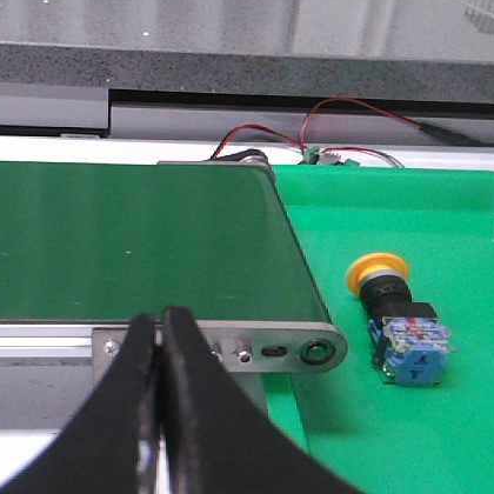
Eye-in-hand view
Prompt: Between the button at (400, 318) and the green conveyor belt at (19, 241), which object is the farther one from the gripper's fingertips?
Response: The button

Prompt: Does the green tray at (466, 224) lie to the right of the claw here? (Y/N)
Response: Y

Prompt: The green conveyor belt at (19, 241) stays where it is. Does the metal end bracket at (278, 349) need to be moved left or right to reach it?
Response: Left

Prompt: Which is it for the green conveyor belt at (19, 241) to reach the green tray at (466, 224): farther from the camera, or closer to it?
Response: Farther

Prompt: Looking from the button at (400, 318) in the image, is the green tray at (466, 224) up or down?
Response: Up

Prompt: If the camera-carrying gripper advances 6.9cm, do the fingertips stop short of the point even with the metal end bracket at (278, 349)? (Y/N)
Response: Y

